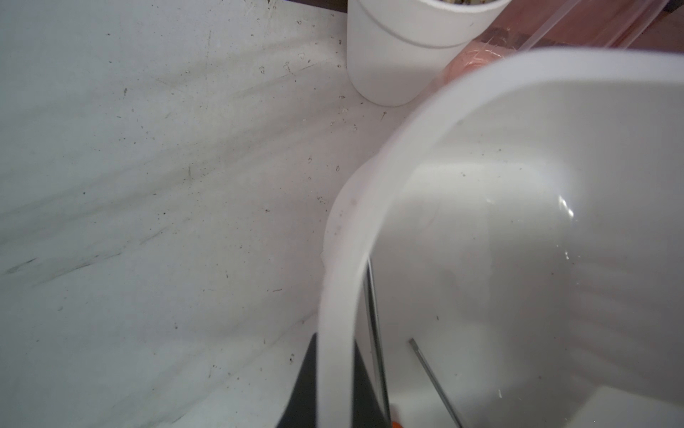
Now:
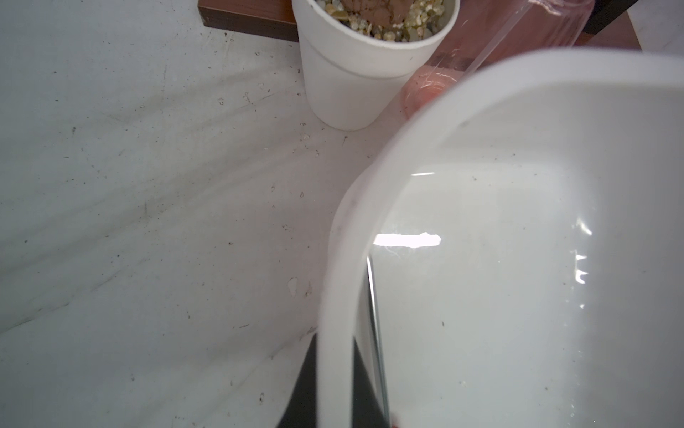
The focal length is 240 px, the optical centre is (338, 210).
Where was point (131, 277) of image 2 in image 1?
[176, 234]
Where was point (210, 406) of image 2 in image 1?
[244, 360]
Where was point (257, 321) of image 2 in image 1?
[290, 287]
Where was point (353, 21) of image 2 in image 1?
out of view
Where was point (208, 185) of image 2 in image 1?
[248, 152]
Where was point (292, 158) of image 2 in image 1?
[330, 131]
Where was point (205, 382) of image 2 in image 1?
[240, 338]
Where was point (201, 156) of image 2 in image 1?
[241, 123]
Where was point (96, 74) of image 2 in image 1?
[145, 37]
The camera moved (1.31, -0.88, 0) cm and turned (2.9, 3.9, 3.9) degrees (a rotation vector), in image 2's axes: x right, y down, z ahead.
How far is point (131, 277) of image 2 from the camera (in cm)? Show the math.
In image 1: (176, 234)
Lens distortion: small
With the camera's turn undone = (176, 234) rotated by (-2.9, -3.9, -3.9) degrees = (152, 260)
Shift in x = 152 − 131 = 21 px
Pixels from centre = 152 − 338 = -186 px
Depth = (focal length × move right − pixels from centre × move ahead) ÷ shift = (240 × 1.31 − (-186) × 0) ÷ 21 = (314.4 − 0) ÷ 21 = 314.4 ÷ 21 = 15.0 cm
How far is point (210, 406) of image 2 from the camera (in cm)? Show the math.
In image 1: (244, 360)
Lens distortion: small, but non-square pixels can throw off triangulation
Depth ≈ 14.0 cm
